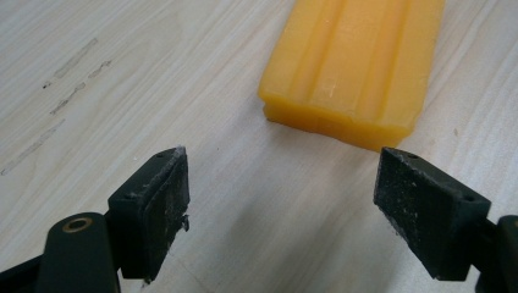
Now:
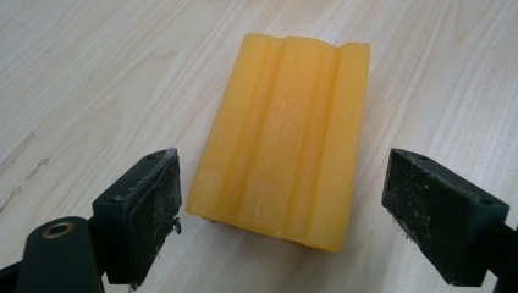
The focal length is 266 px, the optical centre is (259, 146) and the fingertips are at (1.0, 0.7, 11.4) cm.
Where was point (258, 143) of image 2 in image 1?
[332, 37]
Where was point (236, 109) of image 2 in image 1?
[310, 8]
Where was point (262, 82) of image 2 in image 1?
out of view
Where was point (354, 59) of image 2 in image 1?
out of view
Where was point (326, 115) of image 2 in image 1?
[403, 15]
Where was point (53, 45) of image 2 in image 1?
out of view
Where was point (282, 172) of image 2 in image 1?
[357, 62]
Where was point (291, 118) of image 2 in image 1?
[367, 17]
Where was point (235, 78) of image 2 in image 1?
out of view
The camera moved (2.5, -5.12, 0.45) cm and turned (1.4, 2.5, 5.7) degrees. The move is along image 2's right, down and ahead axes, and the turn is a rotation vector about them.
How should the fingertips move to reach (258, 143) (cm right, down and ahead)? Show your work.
Same point in image 1: (332, 37)
Lens distortion: small
Corrected for the turn = (332, 37) rotated by (-1.4, -2.5, -5.7) degrees = (308, 40)
Shift in y = 40 - 143 = -103 px
Pixels from centre = 40 - 146 = -106 px
Depth = (focal length * move down - pixels from centre * move ahead) / shift = (266 * (-5.12) - (-106) * 0.45) / (-103) = (-1361.92 - (-47.7)) / (-103) = -1314.22 / (-103) = 12.8 cm
Right of the camera = (x - centre x) * depth / focal length = (258 - 259) * 12.8 / 266 = 0.0 cm
Down from the camera = (y - centre y) * depth / focal length = (143 - 146) * 12.8 / 266 = -0.1 cm
From the fingertips = (right, down, depth) - fingertips = (0.0, -0.1, 12.8) - (1.0, 0.7, 11.4) = (-1.0, -0.8, 1.4) cm
Is that point where the fingertips would close? no
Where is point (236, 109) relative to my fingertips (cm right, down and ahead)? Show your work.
Same point in image 1: (310, 8)
Lens distortion: small
Corrected for the turn = (310, 8) rotated by (-1.4, -2.5, -5.7) degrees = (284, 13)
Shift in y = 13 - 109 = -96 px
Pixels from centre = 13 - 146 = -133 px
Depth = (focal length * move down - pixels from centre * move ahead) / shift = (266 * (-5.12) - (-133) * 0.45) / (-96) = (-1361.92 - (-59.85)) / (-96) = -1302.07 / (-96) = 13.6 cm
Right of the camera = (x - centre x) * depth / focal length = (236 - 259) * 13.6 / 266 = -1.2 cm
Down from the camera = (y - centre y) * depth / focal length = (109 - 146) * 13.6 / 266 = -1.9 cm
From the fingertips = (right, down, depth) - fingertips = (-1.2, -1.9, 13.6) - (1.0, 0.7, 11.4) = (-2.2, -2.6, 2.2) cm
Is that point where the fingertips would close? no
